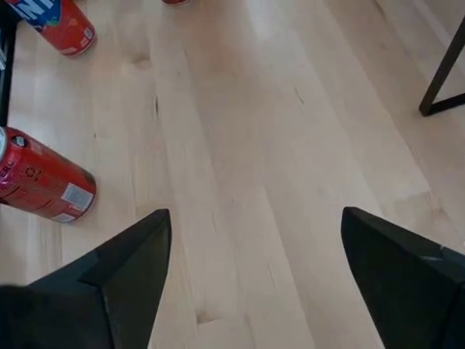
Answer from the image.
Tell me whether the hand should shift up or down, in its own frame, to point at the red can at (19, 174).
down
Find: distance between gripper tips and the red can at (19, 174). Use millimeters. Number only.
245
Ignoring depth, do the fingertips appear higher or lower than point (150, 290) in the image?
higher
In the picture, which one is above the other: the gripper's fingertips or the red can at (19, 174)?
the red can at (19, 174)
